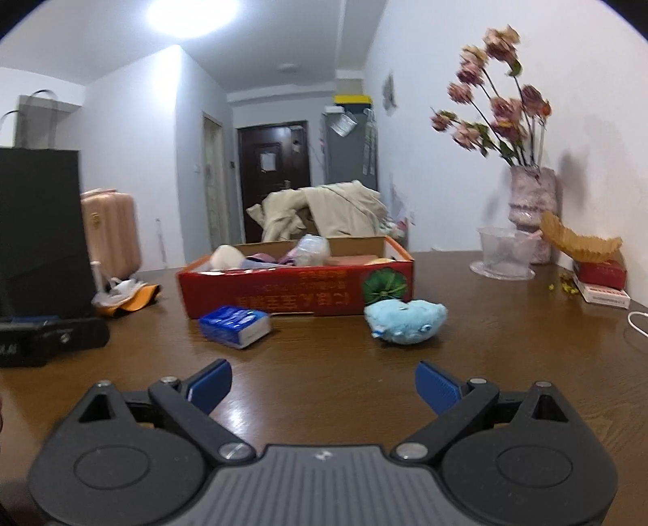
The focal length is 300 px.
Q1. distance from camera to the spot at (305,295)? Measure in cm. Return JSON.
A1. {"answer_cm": 38.8}

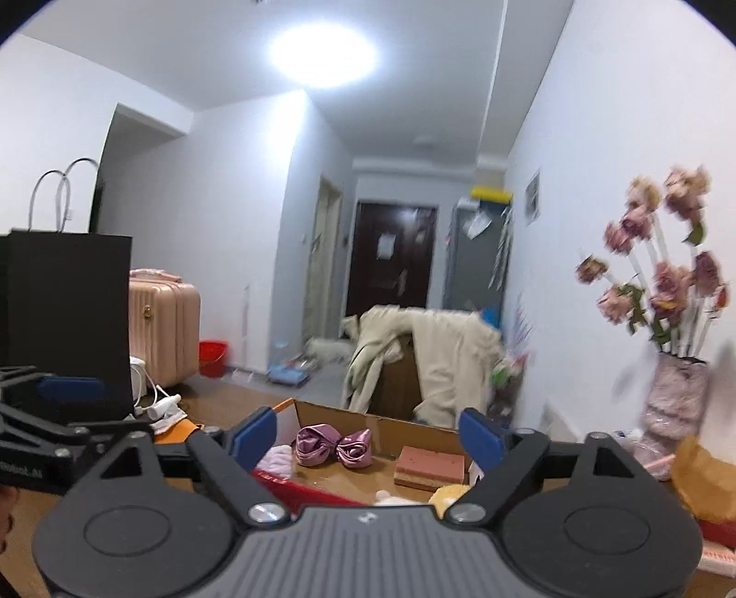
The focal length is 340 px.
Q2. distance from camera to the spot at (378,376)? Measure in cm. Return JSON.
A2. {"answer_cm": 118.6}

